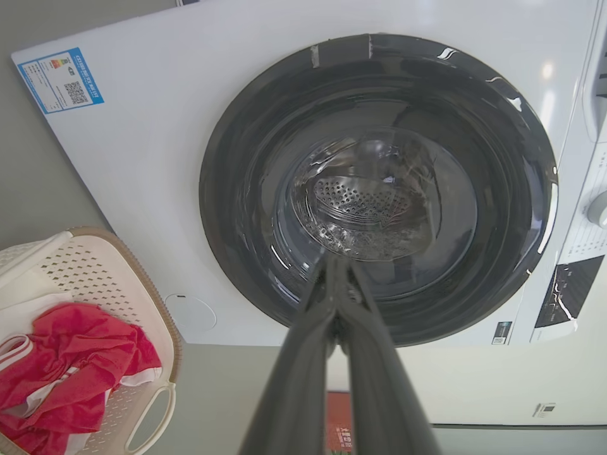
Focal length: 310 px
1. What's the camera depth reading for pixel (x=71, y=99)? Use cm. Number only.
44.5
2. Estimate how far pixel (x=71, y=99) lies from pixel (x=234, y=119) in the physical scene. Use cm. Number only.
24.8
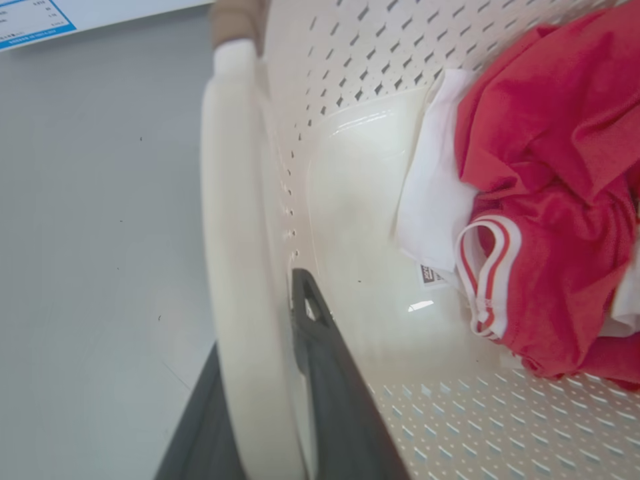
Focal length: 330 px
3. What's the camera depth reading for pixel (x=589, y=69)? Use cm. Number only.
15.9
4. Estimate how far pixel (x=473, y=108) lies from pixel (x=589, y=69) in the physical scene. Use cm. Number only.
5.2
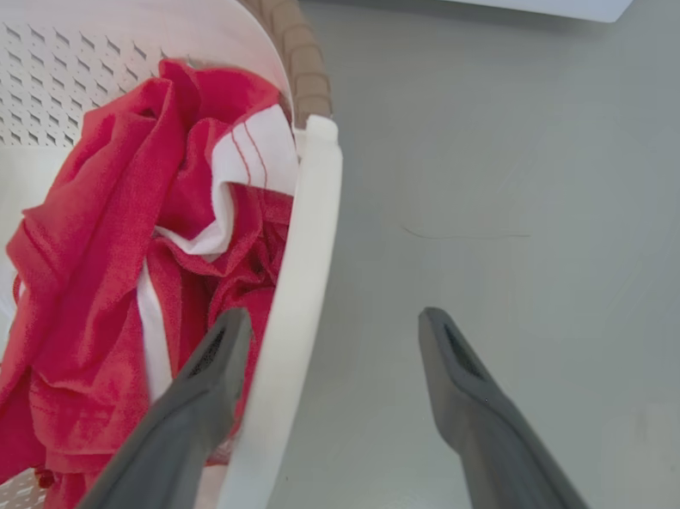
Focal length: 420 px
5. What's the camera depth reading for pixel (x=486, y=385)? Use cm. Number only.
7.8
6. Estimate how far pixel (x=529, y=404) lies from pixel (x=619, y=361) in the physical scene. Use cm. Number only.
5.7
